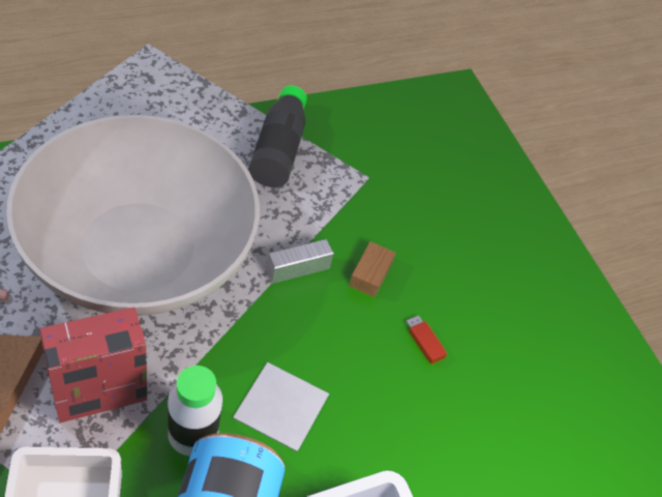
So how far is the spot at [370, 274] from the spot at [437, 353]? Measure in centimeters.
9.9
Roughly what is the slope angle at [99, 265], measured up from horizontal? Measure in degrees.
0
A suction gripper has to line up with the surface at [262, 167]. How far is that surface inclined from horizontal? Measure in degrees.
90
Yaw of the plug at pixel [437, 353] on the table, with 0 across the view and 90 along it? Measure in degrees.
61
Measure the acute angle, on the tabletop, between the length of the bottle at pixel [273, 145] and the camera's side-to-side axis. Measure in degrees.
79
